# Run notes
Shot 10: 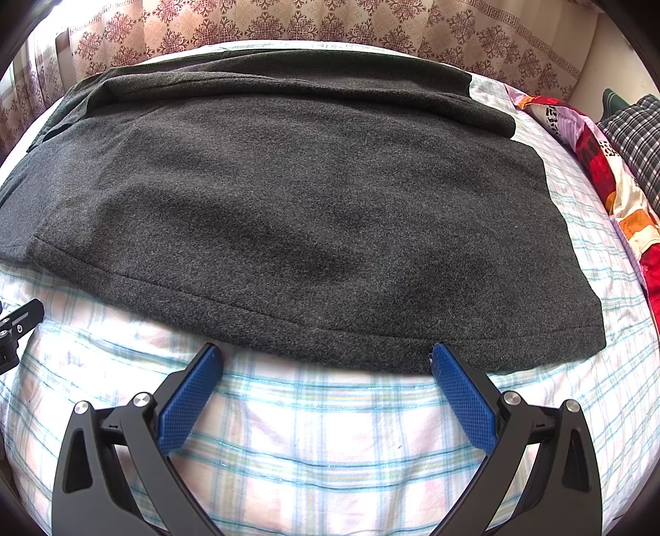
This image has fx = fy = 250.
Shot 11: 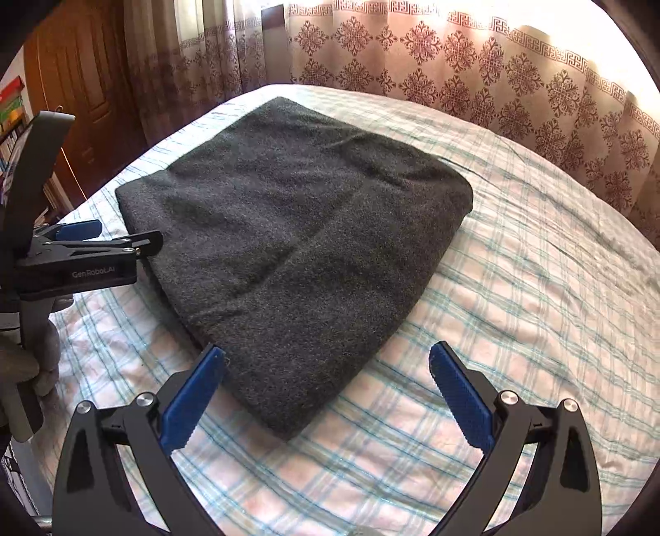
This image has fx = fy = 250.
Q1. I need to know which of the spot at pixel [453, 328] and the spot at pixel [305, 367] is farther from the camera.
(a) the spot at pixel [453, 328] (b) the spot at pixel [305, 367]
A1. a

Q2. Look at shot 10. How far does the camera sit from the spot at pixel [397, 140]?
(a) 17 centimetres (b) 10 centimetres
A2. a

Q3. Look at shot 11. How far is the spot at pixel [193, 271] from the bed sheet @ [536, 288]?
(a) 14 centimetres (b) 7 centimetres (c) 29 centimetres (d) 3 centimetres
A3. c

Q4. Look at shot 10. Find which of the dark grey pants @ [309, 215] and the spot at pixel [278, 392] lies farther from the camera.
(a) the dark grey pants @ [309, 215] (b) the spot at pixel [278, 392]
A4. a

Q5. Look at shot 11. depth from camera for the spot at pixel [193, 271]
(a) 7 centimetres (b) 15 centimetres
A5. b

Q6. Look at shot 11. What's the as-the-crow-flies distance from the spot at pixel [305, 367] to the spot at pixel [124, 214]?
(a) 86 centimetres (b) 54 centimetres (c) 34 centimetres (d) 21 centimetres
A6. d

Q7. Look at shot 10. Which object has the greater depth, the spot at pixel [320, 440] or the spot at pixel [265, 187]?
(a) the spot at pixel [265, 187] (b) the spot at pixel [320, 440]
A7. a

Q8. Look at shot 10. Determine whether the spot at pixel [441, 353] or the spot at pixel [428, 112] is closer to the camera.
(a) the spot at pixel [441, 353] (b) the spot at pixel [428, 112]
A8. a

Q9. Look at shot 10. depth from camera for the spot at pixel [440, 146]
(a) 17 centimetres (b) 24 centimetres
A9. a

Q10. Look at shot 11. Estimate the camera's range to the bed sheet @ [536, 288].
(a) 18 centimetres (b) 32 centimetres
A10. a

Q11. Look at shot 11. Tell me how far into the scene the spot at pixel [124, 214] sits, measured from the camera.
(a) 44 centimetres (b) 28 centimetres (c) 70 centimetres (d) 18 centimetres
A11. d

